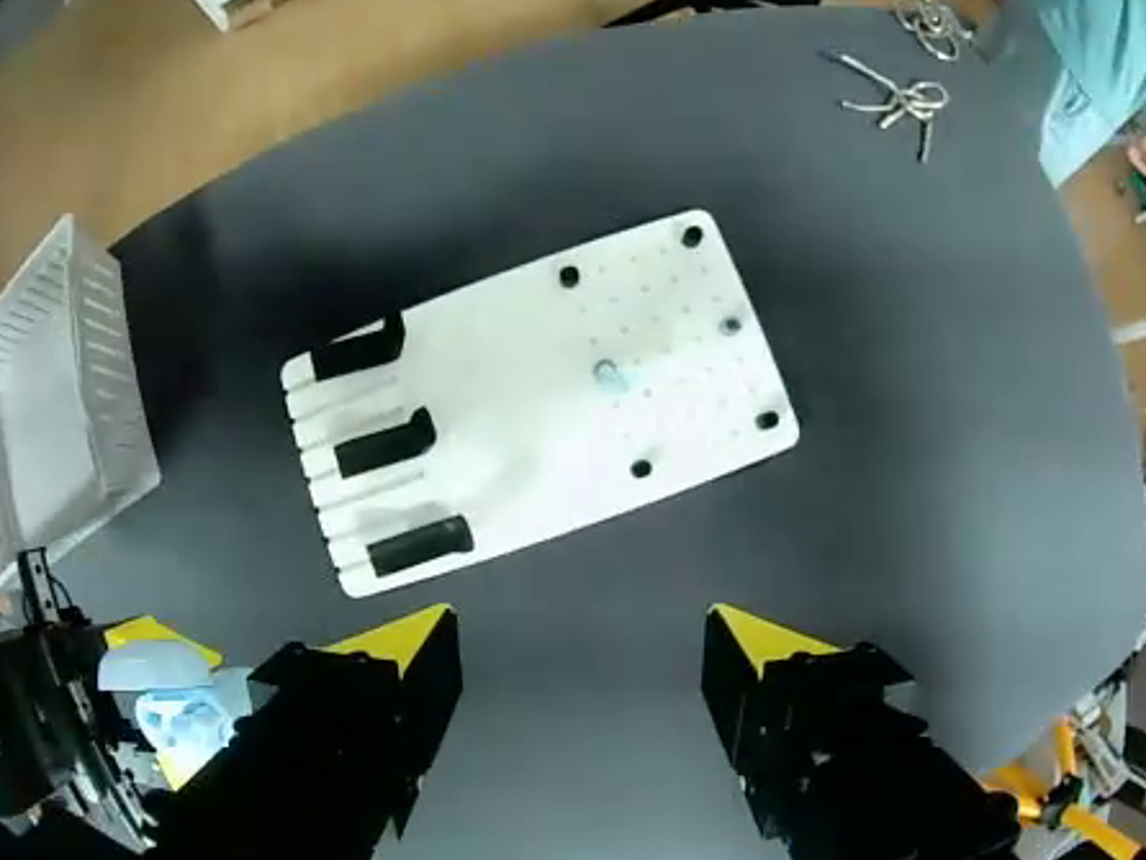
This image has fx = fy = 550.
Prompt: Do you know how wide the board at (540, 401) is?
a. 3.8 inches
b. 10.6 inches
c. 6.4 inches
d. 2.3 inches
Response: c. 6.4 inches

Prompt: What distance separates the board at (540, 401) from the camera?
a. 23.3 inches
b. 12.4 inches
Response: b. 12.4 inches

